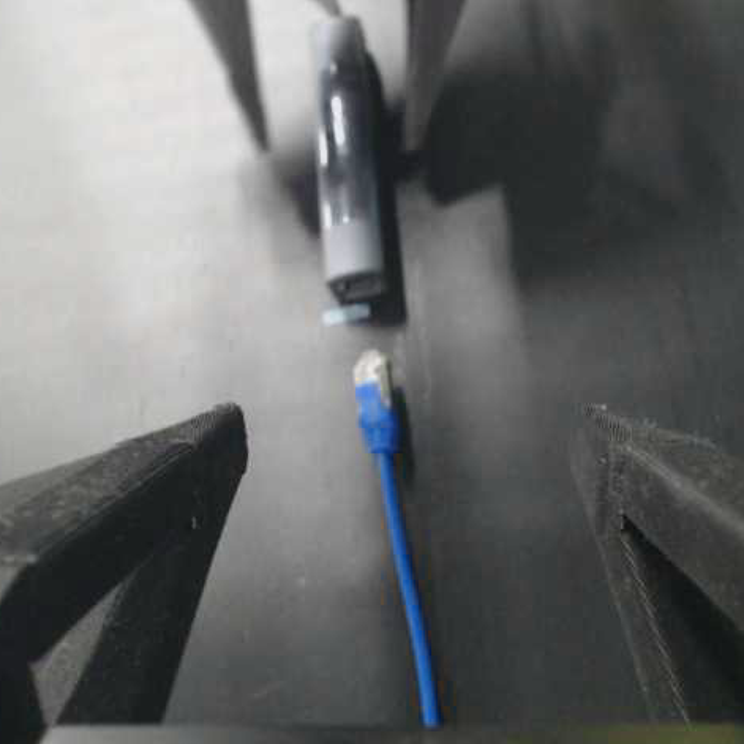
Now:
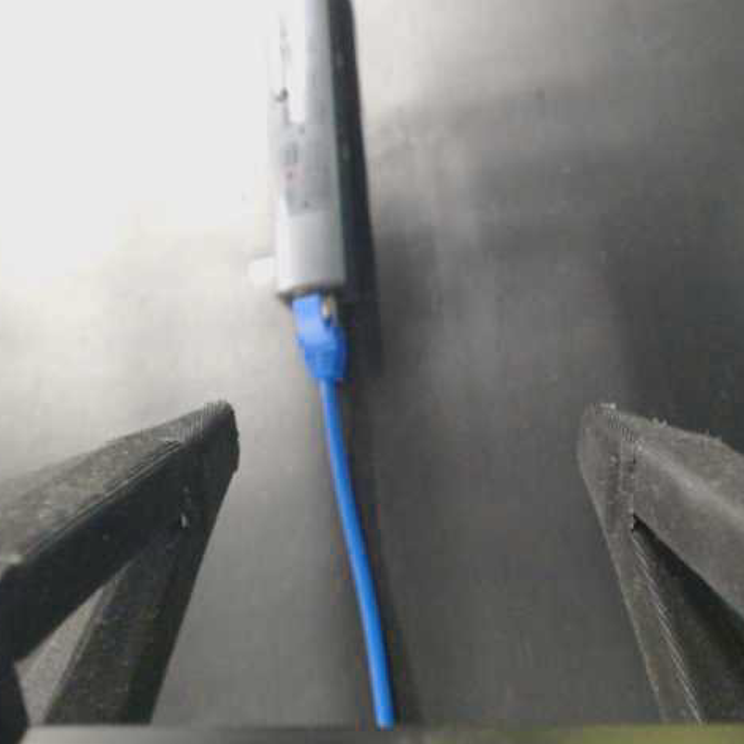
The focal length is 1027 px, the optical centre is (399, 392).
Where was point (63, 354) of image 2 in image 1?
[165, 377]
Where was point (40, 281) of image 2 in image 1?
[147, 318]
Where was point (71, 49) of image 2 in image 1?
[178, 132]
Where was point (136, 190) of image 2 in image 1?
[230, 244]
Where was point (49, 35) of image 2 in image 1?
[160, 120]
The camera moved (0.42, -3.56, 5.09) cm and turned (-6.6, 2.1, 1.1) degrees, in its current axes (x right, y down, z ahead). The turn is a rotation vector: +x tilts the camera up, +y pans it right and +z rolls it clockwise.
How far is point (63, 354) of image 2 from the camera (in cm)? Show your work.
In image 1: (165, 377)
Lens distortion: small
Corrected for the turn = (165, 377) rotated by (6.6, -2.1, -1.1) degrees = (122, 262)
Shift in y = 262 − 354 = -92 px
Pixels from centre = 262 − 392 = -130 px
Depth = (focal length × move down − pixels from centre × move ahead) ÷ shift = (1027 × (-3.56) − (-130) × 5.09) ÷ (-92) = (-3656.12 − (-661.7)) ÷ (-92) = -2994.42 ÷ (-92) = 32.5 cm
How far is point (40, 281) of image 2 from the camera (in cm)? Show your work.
In image 1: (147, 318)
Lens distortion: small
Corrected for the turn = (147, 318) rotated by (6.6, -2.1, -1.1) degrees = (100, 202)
Shift in y = 202 − 281 = -79 px
Pixels from centre = 202 − 392 = -190 px
Depth = (focal length × move down − pixels from centre × move ahead) ÷ shift = (1027 × (-3.56) − (-190) × 5.09) ÷ (-79) = (-3656.12 − (-967.1)) ÷ (-79) = -2689.02 ÷ (-79) = 34.0 cm
